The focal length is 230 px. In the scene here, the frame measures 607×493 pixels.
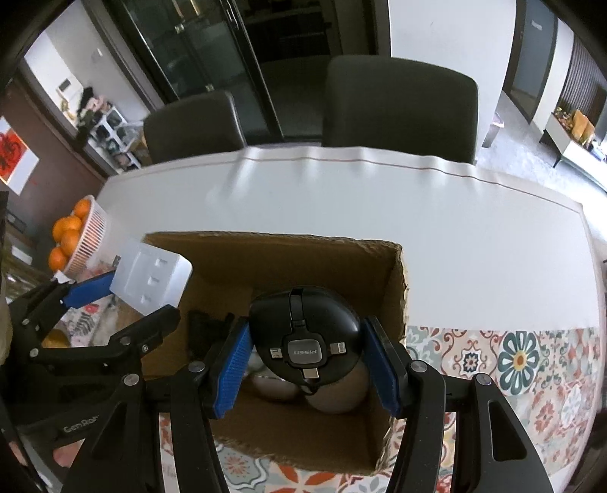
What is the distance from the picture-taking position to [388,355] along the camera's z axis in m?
0.080

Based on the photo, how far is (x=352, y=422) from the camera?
183 mm

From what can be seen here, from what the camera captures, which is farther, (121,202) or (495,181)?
(121,202)

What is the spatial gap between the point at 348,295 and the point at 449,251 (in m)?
0.168

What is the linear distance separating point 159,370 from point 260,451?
0.166 metres

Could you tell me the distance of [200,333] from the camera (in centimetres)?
25.1

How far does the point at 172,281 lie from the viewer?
13.2 centimetres

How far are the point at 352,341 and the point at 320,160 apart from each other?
1.180ft

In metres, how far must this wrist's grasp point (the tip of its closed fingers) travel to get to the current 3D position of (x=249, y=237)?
0.078

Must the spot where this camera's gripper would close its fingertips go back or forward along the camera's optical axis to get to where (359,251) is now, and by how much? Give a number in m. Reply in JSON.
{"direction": "forward", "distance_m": 0.023}

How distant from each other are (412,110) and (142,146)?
1764 mm

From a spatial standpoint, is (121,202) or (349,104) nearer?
(349,104)

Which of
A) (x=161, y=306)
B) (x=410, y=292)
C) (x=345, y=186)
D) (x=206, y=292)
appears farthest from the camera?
(x=345, y=186)

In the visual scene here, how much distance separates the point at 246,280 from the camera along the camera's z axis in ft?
0.866

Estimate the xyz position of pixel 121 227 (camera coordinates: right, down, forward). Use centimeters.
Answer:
(-46.4, -8.4, 44.8)

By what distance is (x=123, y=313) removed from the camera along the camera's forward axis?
0.550 ft

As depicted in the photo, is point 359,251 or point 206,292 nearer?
point 359,251

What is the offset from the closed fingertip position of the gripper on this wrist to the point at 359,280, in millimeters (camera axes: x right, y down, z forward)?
(44, -20, 70)

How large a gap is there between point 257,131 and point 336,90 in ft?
4.195

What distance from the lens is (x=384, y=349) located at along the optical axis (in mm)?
84

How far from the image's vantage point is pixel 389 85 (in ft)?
1.277

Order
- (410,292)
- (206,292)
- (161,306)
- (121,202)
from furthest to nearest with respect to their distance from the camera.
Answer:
(121,202) > (206,292) > (410,292) > (161,306)

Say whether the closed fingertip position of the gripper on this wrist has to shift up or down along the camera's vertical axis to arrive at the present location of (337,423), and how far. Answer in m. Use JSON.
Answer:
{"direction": "down", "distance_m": 0.115}

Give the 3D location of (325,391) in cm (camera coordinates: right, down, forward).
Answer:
(1.8, 12.9, 20.6)

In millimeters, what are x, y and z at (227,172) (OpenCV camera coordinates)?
(-159, -178, 426)

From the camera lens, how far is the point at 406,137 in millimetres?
464

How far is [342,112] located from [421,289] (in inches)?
17.59
